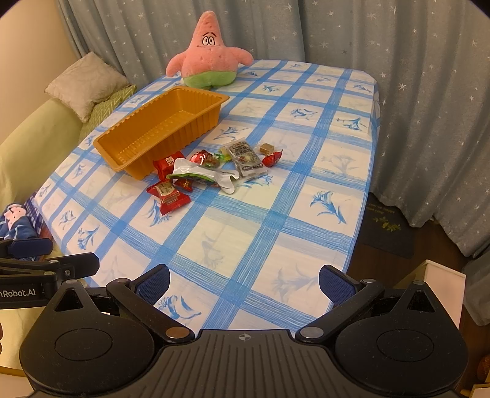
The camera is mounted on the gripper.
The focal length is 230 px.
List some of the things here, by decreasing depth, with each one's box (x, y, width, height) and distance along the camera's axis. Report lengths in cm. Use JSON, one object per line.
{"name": "dark floor mat", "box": [357, 193, 58, 65], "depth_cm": 105.6}
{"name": "beige pillow", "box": [45, 52, 84, 70], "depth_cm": 99.8}
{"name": "orange plastic basket", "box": [94, 86, 135, 94], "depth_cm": 53.1}
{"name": "pink starfish plush toy", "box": [166, 11, 87, 77], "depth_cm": 52.0}
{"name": "red snack packet", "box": [190, 150, 30, 18], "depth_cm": 40.2}
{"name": "gold wrapped candy", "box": [259, 143, 15, 13], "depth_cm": 39.1}
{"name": "red snack packet", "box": [153, 151, 40, 41], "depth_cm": 38.6}
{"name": "red wrapped candy", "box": [173, 179, 20, 13], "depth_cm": 37.0}
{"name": "white green snack pouch", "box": [167, 158, 73, 36], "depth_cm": 36.5}
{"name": "red snack packet", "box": [262, 150, 21, 17], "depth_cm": 36.4}
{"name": "white green snack pouch", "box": [224, 140, 44, 40], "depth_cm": 36.1}
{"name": "red snack packet", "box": [146, 179, 45, 36], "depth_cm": 34.4}

